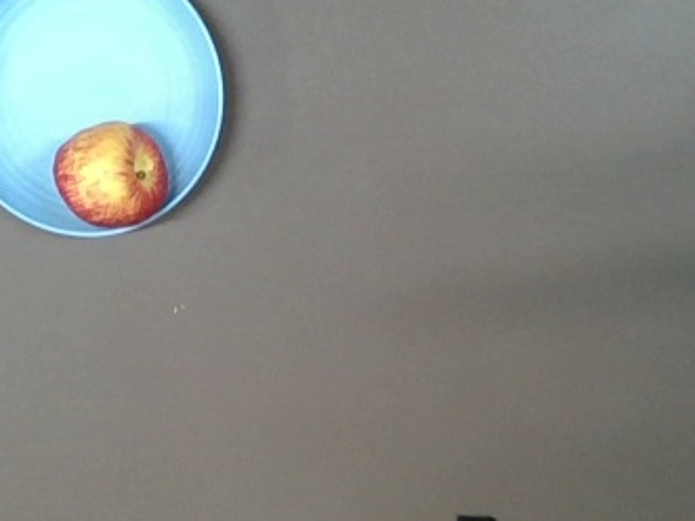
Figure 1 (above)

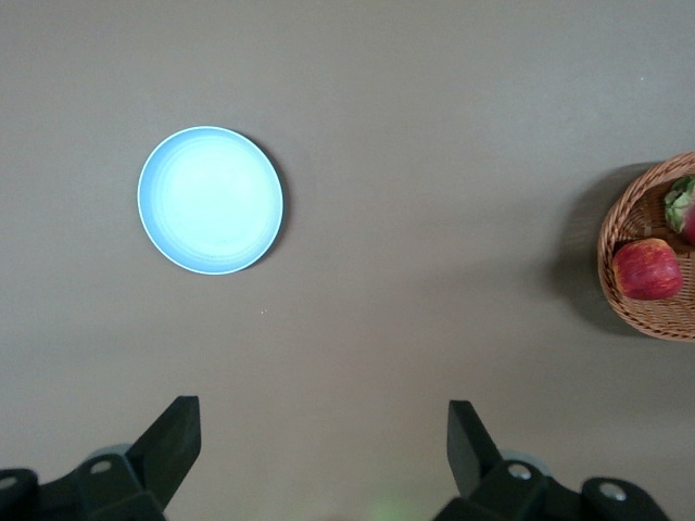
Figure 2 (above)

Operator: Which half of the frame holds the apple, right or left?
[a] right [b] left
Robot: a
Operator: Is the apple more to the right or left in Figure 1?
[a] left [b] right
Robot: a
